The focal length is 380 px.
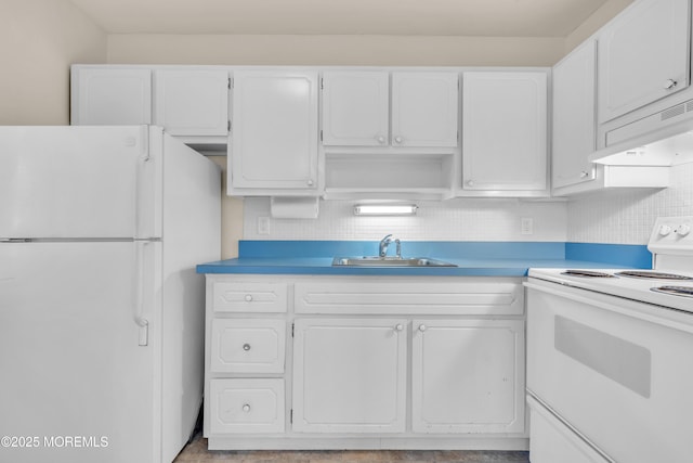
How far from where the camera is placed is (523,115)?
2186 millimetres

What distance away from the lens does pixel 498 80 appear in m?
2.19

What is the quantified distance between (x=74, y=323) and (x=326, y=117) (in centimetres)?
159

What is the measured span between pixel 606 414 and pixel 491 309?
2.13 feet

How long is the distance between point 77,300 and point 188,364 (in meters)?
0.62

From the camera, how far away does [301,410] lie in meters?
1.87

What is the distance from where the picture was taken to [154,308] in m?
1.62

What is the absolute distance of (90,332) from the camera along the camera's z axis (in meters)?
1.60

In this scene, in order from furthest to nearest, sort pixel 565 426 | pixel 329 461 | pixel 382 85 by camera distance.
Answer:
1. pixel 382 85
2. pixel 329 461
3. pixel 565 426

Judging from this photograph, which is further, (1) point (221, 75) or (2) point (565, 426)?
(1) point (221, 75)

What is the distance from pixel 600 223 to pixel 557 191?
32 cm

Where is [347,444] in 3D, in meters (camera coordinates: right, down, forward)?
(0.00, 1.08, 1.92)

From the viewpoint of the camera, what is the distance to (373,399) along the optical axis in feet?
6.13

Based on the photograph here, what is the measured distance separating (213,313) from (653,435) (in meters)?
1.74

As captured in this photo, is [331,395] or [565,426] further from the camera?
[331,395]

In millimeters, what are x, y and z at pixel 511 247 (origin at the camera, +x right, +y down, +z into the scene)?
(1096, 108, 2498)

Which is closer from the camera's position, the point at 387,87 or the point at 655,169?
the point at 655,169

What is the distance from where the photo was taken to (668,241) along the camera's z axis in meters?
1.71

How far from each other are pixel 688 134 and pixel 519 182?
0.88 metres

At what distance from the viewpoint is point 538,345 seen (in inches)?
69.1

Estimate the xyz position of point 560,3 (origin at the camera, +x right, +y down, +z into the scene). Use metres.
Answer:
(1.23, -1.31, 2.17)

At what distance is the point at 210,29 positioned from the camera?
247cm

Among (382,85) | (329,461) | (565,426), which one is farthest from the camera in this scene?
(382,85)
